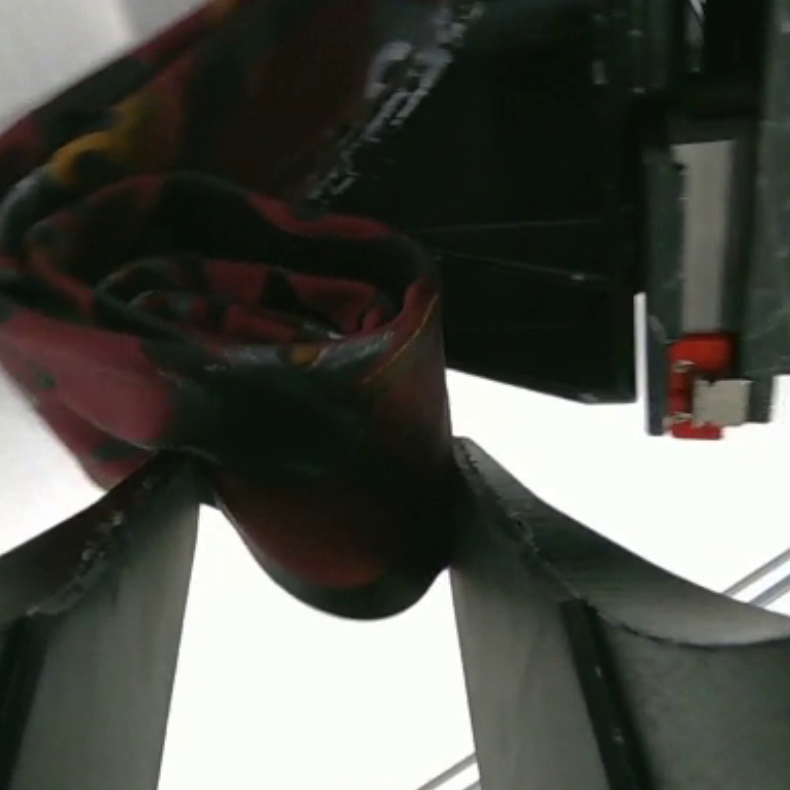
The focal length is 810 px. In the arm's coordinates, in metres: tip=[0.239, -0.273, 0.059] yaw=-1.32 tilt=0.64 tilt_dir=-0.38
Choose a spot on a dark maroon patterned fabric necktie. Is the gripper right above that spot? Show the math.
Dark maroon patterned fabric necktie: at (171, 309)
Going straight down, the gripper lands at: (313, 449)
Error right in the picture ≈ -0.023 m
Error up in the picture ≈ 0.030 m
Picture right, in the arm's axes = (cos(yaw), sin(yaw)) = (cos(-1.32), sin(-1.32)) = (0.248, -0.969)
Picture up, in the arm's axes = (-sin(yaw), cos(yaw)) = (0.969, 0.248)
Move = error right · picture right + error up · picture up = -0.023 · (0.248, -0.969) + 0.030 · (0.969, 0.248) = (0.023, 0.030) m
Target = tip + move = (0.239, -0.273) + (0.023, 0.030) = (0.262, -0.243) m
Length of the move = √(0.023² + 0.030²) = 0.038 m
Lined up (within 0.02 m)? 0.038 ≥ 0.02, so no
